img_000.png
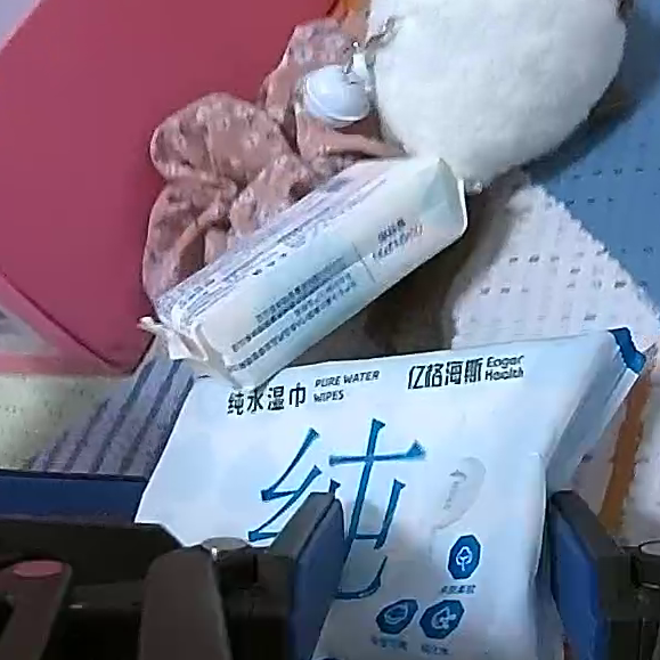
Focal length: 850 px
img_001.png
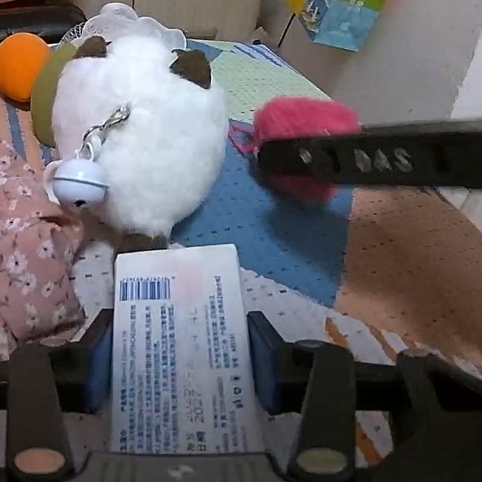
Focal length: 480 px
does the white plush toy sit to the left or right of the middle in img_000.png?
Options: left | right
right
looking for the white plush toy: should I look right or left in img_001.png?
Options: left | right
left
